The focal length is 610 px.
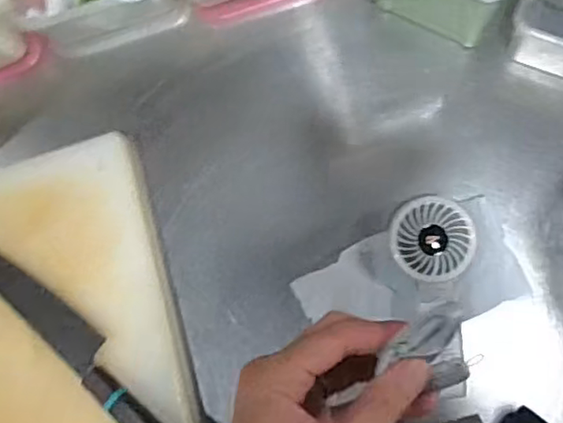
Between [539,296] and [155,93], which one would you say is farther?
[155,93]

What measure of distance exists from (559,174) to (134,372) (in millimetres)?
461

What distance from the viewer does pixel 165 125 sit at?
2.205 feet

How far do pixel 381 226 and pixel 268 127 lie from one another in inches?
6.22

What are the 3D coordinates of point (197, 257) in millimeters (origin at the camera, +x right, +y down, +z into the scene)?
(-83, 46, 637)

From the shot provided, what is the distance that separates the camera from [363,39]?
26.06 inches

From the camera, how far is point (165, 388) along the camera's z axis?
1.998 feet

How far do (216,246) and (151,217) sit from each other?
0.077 m

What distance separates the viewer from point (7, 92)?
0.685m

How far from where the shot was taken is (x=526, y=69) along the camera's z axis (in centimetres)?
60.7

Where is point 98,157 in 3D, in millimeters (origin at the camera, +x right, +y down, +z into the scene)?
(-188, -58, 654)

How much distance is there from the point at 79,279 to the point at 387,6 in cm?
42.7

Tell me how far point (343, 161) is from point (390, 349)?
345 millimetres

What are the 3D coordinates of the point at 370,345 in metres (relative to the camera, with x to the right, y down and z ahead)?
(0.047, 0.068, 0.313)

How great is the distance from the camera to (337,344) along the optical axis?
1.042ft

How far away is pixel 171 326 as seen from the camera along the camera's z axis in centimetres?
63.0

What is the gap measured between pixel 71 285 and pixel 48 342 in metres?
0.057

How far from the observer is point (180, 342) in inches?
24.70

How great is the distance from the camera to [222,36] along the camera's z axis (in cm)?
67.0

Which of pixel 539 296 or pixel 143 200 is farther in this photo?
pixel 143 200
